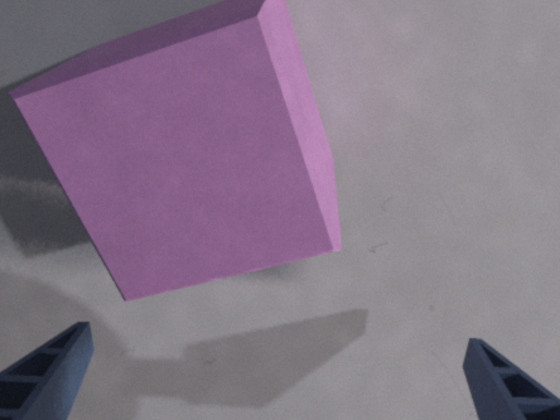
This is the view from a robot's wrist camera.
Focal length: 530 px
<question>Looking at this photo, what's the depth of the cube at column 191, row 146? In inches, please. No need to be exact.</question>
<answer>3</answer>
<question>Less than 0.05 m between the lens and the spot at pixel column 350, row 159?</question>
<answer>no</answer>
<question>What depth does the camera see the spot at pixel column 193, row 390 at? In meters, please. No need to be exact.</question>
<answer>0.16</answer>
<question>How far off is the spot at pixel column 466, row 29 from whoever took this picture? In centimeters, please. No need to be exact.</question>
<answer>11</answer>
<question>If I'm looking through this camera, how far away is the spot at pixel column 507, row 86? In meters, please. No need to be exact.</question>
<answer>0.11</answer>
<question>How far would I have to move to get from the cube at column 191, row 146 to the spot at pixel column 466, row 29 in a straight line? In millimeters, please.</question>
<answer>66</answer>
